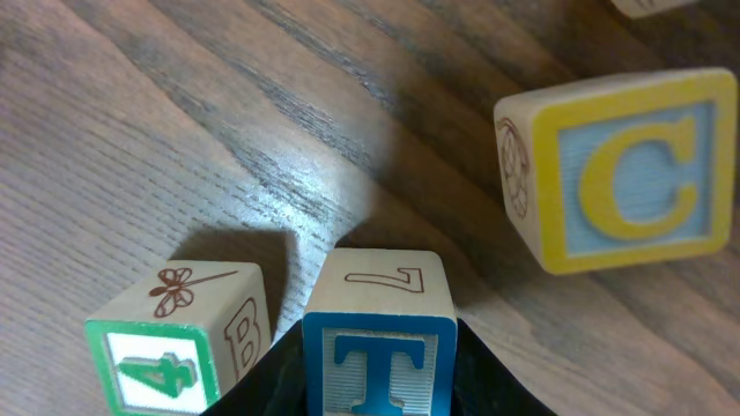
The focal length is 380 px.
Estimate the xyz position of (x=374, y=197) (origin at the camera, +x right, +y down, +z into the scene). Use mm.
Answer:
(0, -3, 98)

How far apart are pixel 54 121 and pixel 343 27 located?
3.31 inches

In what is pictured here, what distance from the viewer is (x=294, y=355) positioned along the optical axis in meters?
0.077

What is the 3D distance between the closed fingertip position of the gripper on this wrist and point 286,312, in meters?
0.030

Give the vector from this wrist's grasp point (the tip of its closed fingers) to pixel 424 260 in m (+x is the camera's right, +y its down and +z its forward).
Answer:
(0.014, -0.020, 0.001)

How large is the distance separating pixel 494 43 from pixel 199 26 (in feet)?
0.228

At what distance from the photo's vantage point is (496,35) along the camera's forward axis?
0.272ft

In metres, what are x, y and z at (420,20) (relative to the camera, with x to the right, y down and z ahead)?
(0.011, -0.042, 0.084)

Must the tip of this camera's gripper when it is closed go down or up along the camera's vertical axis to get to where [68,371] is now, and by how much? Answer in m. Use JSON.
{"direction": "down", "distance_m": 0.024}

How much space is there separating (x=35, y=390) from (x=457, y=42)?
184mm

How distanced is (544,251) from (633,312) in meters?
0.056

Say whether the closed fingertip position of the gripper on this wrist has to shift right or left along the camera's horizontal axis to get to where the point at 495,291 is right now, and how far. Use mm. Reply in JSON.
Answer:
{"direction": "right", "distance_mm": 34}

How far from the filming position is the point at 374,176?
3.79 inches

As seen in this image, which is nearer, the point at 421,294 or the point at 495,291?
the point at 421,294

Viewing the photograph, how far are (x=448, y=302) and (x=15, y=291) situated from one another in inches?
5.55

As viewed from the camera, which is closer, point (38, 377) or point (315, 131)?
point (315, 131)

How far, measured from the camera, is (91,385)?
132mm

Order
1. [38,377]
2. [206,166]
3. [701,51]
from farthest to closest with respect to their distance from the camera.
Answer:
1. [38,377]
2. [206,166]
3. [701,51]

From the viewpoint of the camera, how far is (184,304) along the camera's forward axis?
8.7 centimetres

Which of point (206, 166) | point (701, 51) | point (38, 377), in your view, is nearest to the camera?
point (701, 51)

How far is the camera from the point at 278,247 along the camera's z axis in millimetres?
106

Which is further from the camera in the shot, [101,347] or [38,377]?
[38,377]

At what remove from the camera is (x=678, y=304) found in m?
0.097

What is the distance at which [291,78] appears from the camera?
0.298 ft

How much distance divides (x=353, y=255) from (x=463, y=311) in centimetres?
3.5

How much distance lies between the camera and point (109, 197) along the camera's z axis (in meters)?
0.107

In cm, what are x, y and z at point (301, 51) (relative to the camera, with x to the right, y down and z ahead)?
(-1.7, -3.7, 8.9)
